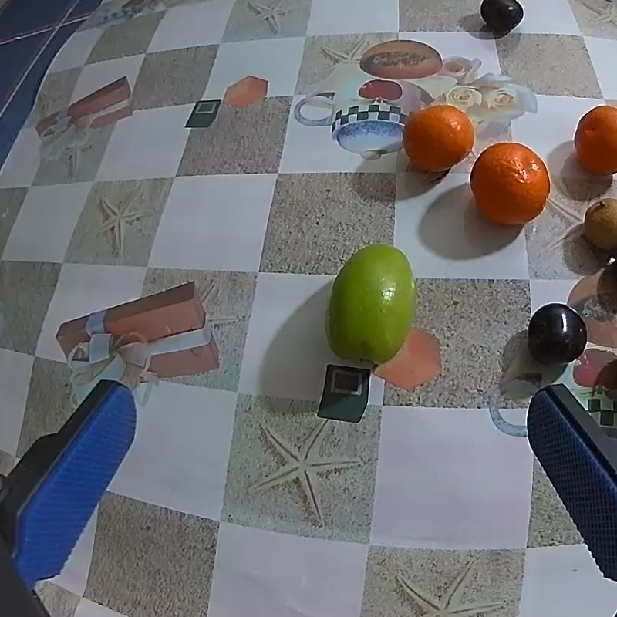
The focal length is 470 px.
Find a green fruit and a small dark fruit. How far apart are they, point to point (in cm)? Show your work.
Green fruit: at (372, 288), depth ≈ 18.9 cm
Small dark fruit: at (557, 337), depth ≈ 17.9 cm
Gap across the image ≈ 8.1 cm
Depth gap = 18.9 - 17.9 = 1.0 cm
Straight-line distance = √(gap across the image² + depth gap²) = √(8.1² + 1.0²) = 8.2 cm
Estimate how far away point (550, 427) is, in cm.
9.4
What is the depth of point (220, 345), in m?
0.224
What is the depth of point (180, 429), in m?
0.207
